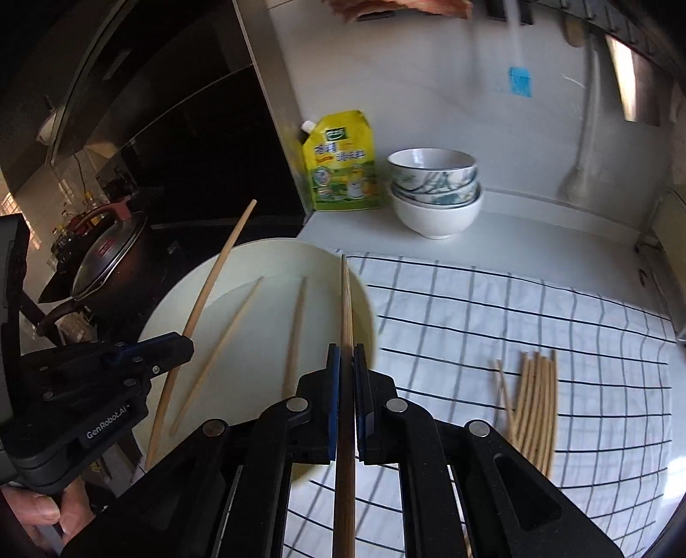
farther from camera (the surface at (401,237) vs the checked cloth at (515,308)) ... surface at (401,237)
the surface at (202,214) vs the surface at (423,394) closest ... surface at (423,394)
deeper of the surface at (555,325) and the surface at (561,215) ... surface at (561,215)
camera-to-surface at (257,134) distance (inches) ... 14
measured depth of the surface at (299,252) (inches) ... 12
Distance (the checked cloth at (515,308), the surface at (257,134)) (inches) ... 17
